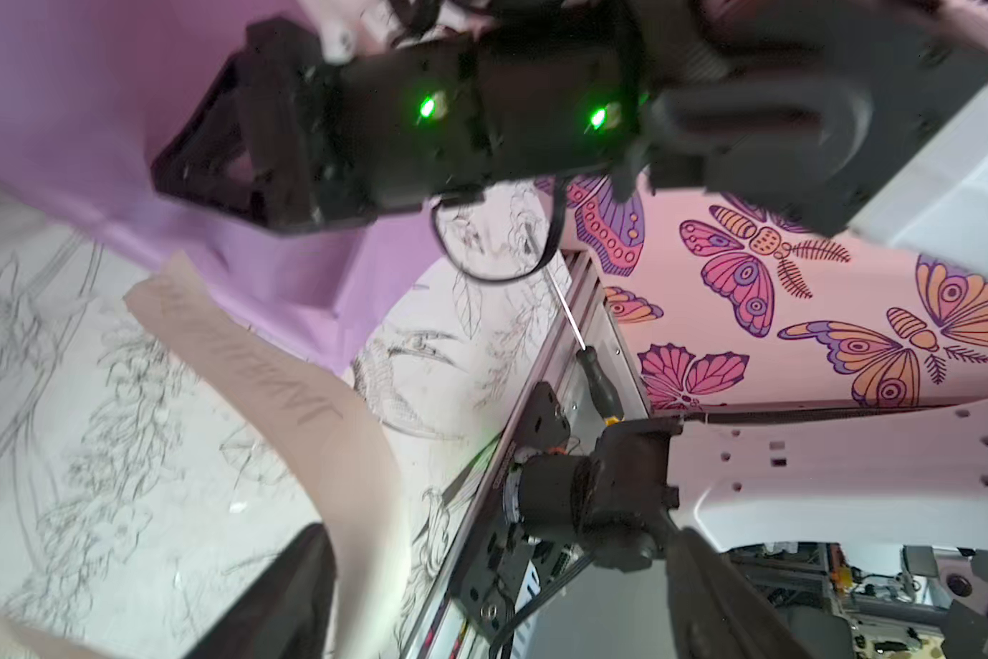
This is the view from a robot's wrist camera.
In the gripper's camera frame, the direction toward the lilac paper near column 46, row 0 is up.
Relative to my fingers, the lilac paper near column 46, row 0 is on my left.
